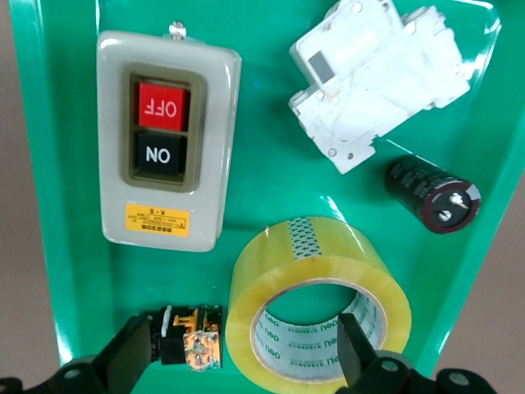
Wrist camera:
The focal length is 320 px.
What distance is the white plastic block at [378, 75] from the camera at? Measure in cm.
The white plastic block at [378, 75] sits about 14.7 cm away.
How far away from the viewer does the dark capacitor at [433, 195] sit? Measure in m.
It's 0.156 m away.
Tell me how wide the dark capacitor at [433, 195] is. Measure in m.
Around 0.029 m, I'd say.
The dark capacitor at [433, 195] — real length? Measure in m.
About 0.054 m, I think.
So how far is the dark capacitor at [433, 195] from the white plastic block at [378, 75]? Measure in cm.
Just about 6.4 cm.
